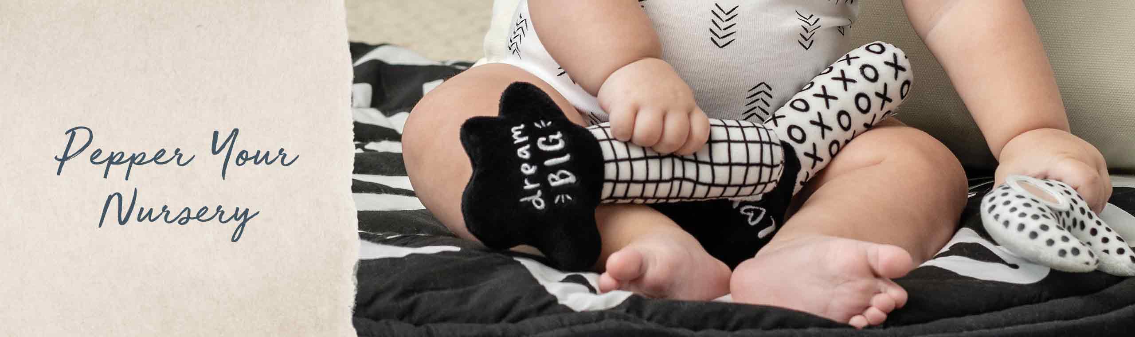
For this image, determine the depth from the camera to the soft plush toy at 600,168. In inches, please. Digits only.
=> 31.5
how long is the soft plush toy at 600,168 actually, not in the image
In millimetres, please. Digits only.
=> 260
